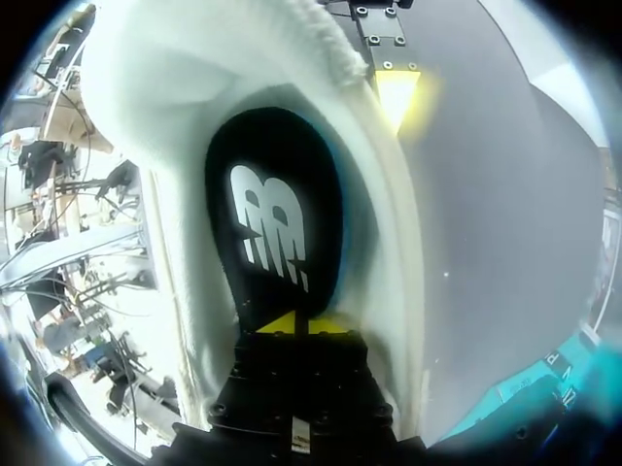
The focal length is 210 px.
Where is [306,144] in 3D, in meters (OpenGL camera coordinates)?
(0.001, 0.038, -0.079)

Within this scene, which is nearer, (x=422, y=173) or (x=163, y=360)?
(x=422, y=173)

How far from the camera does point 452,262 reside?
0.358ft

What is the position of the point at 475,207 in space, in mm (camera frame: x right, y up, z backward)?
(111, 18, -98)

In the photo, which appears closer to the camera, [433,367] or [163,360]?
[433,367]

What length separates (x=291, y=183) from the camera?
0.09 m

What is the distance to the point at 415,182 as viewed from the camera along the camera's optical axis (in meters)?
0.10

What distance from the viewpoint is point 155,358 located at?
5.223 ft

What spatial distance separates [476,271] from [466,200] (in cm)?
5.2

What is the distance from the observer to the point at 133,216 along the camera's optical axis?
71.9 centimetres

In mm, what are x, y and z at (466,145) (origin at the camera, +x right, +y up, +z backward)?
(104, 58, -91)

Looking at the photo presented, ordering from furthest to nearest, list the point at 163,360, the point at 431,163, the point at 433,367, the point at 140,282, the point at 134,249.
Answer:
the point at 163,360 → the point at 134,249 → the point at 140,282 → the point at 433,367 → the point at 431,163

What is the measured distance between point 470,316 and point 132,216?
3.707 feet

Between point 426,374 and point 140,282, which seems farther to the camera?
point 140,282

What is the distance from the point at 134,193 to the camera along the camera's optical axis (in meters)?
0.74

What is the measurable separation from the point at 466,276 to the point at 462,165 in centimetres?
7.5

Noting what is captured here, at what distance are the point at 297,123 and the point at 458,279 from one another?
0.450ft

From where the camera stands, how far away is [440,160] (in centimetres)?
9.8

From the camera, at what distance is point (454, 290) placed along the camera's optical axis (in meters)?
0.11

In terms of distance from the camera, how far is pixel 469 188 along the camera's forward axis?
0.318 feet

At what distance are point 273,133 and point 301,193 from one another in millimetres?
29

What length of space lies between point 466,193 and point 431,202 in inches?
1.08

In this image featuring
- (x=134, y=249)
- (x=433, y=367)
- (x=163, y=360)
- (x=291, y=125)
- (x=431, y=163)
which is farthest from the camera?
(x=163, y=360)
